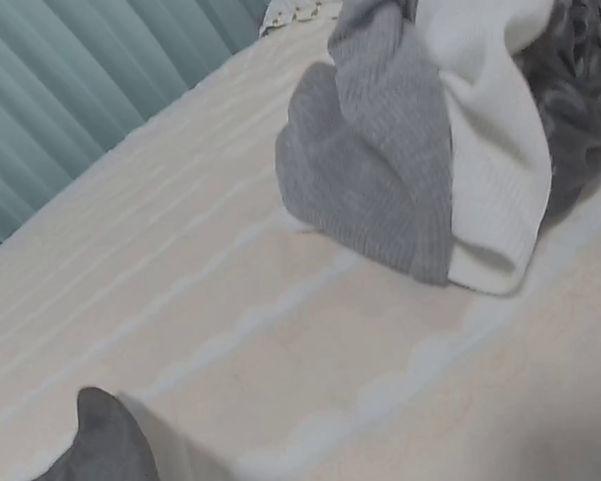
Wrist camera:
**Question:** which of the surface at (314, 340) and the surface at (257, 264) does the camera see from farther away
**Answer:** surface at (257, 264)

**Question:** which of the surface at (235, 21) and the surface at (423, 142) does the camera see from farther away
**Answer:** surface at (235, 21)

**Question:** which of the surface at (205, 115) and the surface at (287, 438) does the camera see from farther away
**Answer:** surface at (205, 115)

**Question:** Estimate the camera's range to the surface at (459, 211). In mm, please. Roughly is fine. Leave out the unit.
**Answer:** 151

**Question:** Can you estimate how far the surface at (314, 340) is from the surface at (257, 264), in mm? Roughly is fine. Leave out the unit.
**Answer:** 77

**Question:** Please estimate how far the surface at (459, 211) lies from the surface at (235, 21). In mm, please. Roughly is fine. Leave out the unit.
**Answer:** 1494

